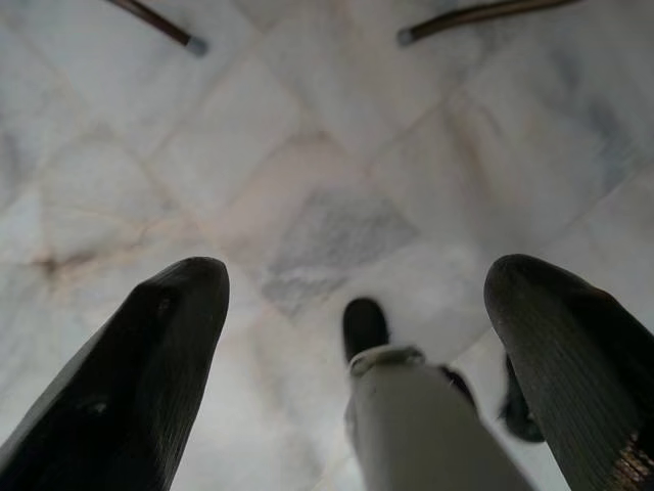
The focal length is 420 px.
In this photo, of the spot at <533, 261> and the spot at <248, 232>, the more distant one is the spot at <248, 232>.
Relative to the camera, the spot at <273, 408> sits at a depth of 65 centimeters.
The spot at <273, 408> lies at a distance from the spot at <248, 232> of about 28 centimeters.
Judging by eye, the spot at <223, 470> is 65 centimeters from the camera.
distance from the spot at <334, 186> to the spot at <3, 310> is roughly 58 centimeters
The spot at <319, 114> appears at a camera distance of 67 centimeters.
Relative to the camera, the spot at <334, 186> sits at a depth of 67 centimeters.
